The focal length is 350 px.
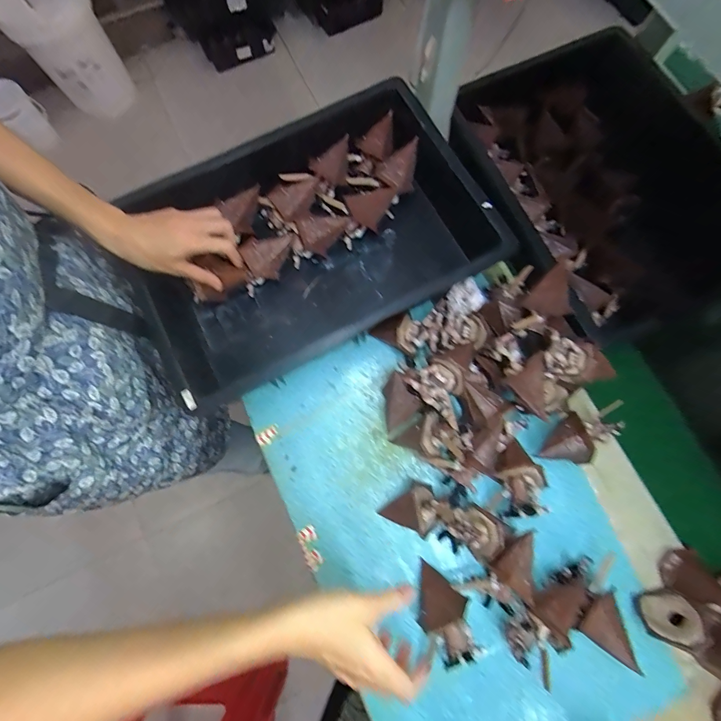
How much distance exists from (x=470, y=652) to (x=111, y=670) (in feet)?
1.116

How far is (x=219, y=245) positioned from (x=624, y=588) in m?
0.656

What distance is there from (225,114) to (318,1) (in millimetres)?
540

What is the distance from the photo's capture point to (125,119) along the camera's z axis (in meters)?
1.439

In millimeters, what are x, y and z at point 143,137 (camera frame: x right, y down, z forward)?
(-914, -938, 1481)

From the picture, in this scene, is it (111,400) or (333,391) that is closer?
(111,400)

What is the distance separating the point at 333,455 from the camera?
1.576ft

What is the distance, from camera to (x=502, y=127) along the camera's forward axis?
1.841 feet

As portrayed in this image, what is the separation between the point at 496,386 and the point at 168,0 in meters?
1.856

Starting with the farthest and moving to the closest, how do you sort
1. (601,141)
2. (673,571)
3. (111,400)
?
(601,141), (673,571), (111,400)

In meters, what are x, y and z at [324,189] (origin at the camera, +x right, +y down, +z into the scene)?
(-0.054, -0.255, 0.525)

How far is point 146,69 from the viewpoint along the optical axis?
1388 mm

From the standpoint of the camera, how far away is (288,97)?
1452mm

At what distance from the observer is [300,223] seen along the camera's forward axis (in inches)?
19.38

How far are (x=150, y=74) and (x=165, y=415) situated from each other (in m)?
1.617

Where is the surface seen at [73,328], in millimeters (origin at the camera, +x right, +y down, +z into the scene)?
(-283, -32, 347)

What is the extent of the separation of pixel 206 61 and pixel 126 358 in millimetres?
1583

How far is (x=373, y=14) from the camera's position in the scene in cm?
149.7

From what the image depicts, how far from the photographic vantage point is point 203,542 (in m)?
1.146

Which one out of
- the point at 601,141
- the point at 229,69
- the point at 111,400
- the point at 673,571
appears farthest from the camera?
the point at 229,69

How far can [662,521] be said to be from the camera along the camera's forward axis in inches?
17.63

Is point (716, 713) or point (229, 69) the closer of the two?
point (716, 713)

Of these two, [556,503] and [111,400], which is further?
[556,503]
